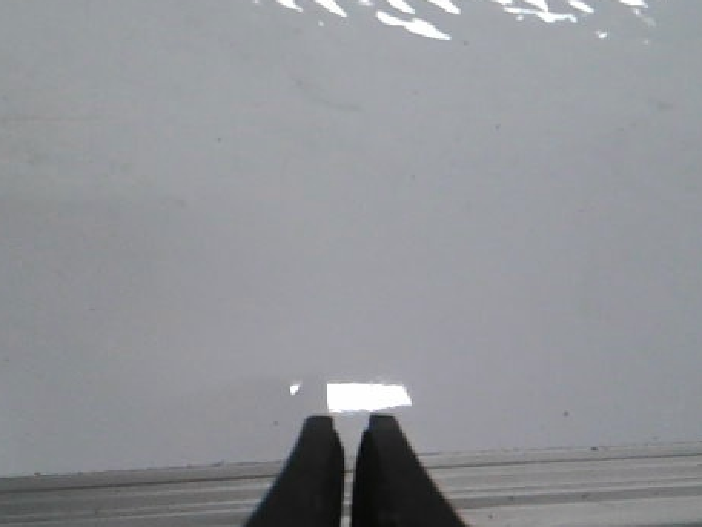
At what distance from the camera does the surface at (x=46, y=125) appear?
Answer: 17.5 cm
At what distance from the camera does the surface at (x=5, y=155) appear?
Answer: 17.2 cm
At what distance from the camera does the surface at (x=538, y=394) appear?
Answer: 17.9 cm
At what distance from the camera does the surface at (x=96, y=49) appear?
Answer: 17.9 cm
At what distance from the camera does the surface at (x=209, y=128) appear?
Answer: 18.1 cm
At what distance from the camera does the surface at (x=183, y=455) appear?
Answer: 16.5 cm
